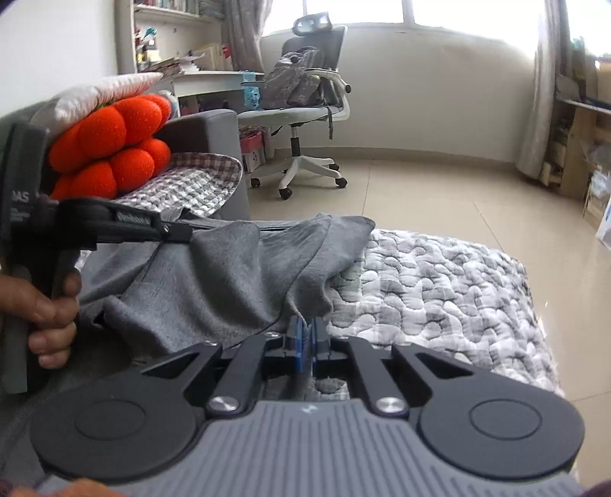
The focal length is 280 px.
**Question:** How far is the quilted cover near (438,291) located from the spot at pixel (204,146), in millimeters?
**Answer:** Just about 728 mm.

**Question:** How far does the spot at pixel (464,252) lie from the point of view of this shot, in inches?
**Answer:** Its depth is about 10.0 in.

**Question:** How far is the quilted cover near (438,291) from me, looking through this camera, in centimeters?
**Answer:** The camera is 20.5 cm from the quilted cover near (438,291).

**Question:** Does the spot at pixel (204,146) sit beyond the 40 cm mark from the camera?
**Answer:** Yes.

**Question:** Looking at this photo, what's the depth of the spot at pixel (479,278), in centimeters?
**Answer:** Somewhere near 21.6 cm.

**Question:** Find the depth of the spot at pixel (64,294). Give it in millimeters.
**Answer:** Its depth is about 152 mm.

